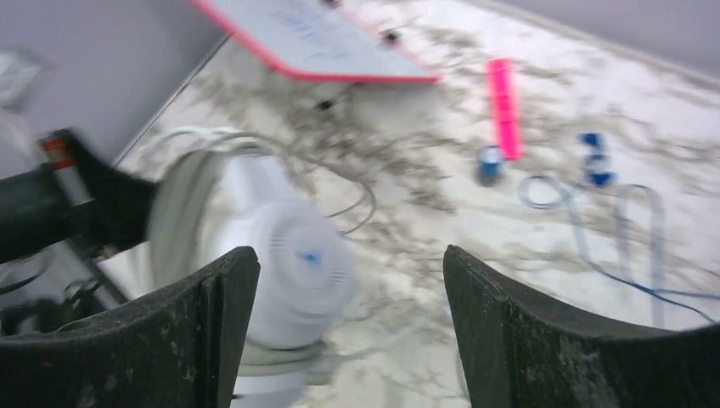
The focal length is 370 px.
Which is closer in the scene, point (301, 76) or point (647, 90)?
point (301, 76)

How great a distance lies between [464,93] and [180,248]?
448 millimetres

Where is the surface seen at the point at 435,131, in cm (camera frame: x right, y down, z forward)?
(10.9, -11.1, 54.3)

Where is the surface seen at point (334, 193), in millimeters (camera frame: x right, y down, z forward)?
(-41, -19, 547)

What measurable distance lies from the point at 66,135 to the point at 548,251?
1.626ft

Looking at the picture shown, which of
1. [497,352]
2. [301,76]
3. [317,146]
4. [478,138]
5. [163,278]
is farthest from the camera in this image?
[317,146]

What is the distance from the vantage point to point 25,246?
0.850 feet

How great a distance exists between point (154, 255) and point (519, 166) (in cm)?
44.0

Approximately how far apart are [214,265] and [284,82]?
579 mm

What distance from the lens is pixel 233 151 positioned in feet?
0.83

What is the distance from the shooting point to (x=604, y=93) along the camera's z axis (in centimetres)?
50.5

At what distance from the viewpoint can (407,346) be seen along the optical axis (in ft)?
1.49

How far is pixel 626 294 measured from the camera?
419 mm

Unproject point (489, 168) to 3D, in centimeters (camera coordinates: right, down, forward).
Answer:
(15.7, -4.6, 45.4)

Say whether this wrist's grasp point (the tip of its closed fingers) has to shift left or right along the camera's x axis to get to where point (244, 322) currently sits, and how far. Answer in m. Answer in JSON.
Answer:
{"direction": "left", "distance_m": 0.037}

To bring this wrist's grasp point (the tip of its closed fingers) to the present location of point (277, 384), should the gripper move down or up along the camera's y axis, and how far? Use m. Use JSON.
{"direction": "down", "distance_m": 0.088}

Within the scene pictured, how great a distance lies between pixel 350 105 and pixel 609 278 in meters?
0.43

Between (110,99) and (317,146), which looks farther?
(110,99)

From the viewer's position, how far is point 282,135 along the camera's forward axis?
60.4cm

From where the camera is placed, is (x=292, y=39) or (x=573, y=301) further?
(x=573, y=301)

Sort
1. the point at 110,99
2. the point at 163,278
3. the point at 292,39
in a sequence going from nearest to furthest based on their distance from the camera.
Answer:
the point at 163,278
the point at 292,39
the point at 110,99

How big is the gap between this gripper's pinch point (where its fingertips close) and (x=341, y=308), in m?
0.10

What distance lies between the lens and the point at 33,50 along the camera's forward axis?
0.54 meters

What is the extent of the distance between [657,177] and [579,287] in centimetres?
17.4

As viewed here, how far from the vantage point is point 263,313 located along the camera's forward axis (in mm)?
205

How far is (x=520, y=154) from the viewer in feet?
1.65

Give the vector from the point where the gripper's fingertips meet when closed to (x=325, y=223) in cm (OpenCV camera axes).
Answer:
(-2.0, -0.7, 10.4)
